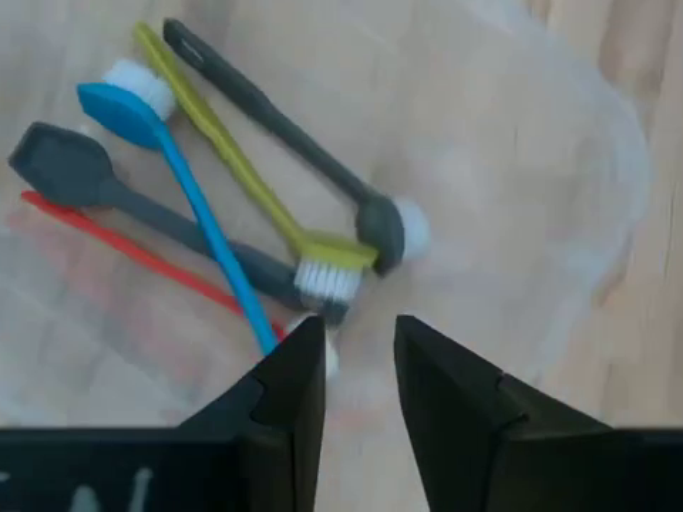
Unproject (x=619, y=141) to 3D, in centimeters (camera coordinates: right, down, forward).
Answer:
(19.3, -7.9, 32.7)

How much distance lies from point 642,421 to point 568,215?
150mm

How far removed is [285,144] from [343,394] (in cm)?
16.0

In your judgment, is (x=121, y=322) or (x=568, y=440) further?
(x=121, y=322)

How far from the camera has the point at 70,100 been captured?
0.874ft

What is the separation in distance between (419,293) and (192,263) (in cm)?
14.1

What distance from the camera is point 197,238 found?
261 mm

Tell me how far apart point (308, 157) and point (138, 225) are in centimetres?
10.8

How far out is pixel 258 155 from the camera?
283mm

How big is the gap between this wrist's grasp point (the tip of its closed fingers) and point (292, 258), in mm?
177

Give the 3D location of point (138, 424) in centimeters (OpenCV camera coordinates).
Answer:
(-12.0, 9.9, 26.4)

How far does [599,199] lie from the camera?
322 mm

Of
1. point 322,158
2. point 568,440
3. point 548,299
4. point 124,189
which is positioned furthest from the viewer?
point 548,299

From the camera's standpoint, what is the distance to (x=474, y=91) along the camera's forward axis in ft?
1.02

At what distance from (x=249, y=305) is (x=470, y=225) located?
0.15 m

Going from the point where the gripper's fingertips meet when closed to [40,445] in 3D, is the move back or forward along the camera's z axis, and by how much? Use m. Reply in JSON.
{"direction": "back", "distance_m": 0.076}

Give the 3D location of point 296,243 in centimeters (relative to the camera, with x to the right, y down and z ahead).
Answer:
(-2.7, -0.7, 27.0)

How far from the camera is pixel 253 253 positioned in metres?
0.27

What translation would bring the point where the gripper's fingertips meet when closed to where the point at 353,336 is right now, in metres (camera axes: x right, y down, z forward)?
(0.002, 0.030, 0.179)

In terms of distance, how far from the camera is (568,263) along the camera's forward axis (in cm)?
31.6

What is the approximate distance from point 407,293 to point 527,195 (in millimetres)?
106

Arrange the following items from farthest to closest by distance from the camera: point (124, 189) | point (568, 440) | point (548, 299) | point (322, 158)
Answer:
point (548, 299) → point (322, 158) → point (124, 189) → point (568, 440)

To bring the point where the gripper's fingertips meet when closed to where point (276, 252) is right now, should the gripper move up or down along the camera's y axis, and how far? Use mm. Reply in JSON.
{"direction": "up", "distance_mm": 22}

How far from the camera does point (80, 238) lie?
0.26m

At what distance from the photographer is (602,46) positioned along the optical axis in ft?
1.08

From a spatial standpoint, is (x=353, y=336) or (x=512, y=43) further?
(x=512, y=43)
